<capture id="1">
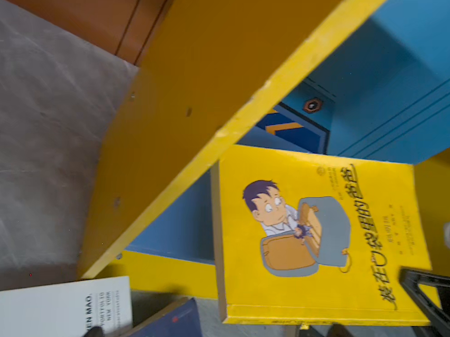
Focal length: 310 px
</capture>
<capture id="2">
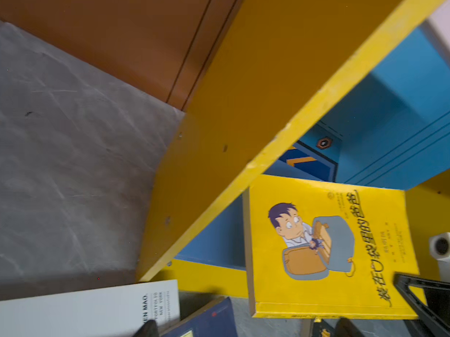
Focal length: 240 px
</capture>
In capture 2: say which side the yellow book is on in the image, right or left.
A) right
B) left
A)
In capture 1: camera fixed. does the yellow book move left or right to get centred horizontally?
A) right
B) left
B)
